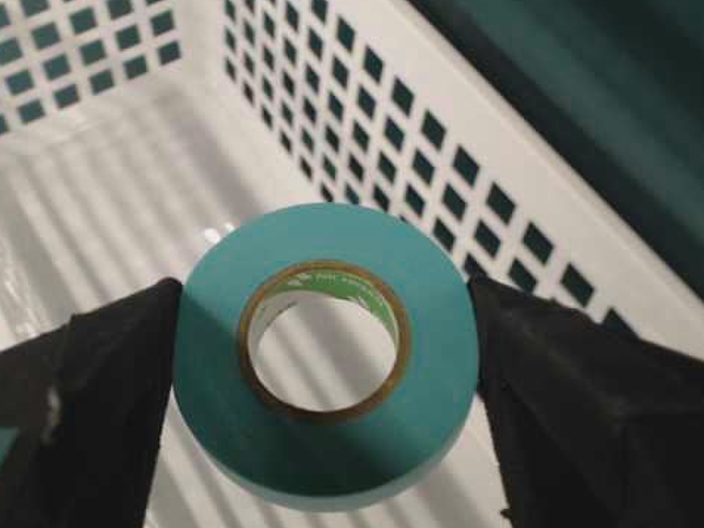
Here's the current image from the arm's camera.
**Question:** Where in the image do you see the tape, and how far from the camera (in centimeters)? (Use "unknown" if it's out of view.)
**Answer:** x=326, y=354, 34 centimeters

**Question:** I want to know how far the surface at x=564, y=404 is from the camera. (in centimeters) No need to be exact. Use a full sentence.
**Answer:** The surface at x=564, y=404 appears at a camera distance of 11 centimeters.

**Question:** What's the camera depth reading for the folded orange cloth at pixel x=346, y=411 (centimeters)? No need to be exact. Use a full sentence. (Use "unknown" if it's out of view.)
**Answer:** unknown

